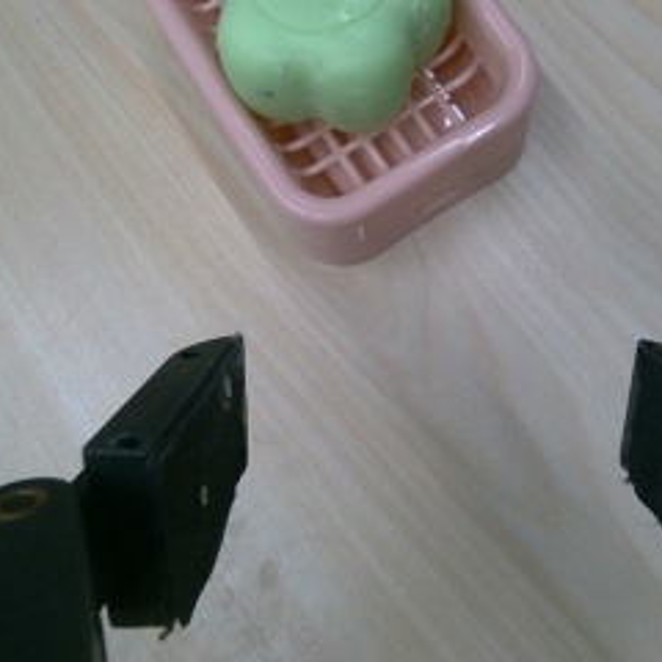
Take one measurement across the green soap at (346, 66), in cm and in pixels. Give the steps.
True size ~ 5.2 cm
Opposite edges: (224, 66), (420, 66)
Apparent size = 420 - 224 = 196 px
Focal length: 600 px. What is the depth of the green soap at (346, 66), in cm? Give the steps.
Distance = focal length * true size / apparent size = 600 * 5.2 / 196 = 15.9 cm
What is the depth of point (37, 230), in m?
0.202
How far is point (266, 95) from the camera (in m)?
0.160
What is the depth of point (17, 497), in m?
0.066
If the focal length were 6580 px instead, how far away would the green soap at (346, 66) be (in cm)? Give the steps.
Distance = focal length * true size / apparent size = 6580 * 5.2 / 196 = 174.6 cm
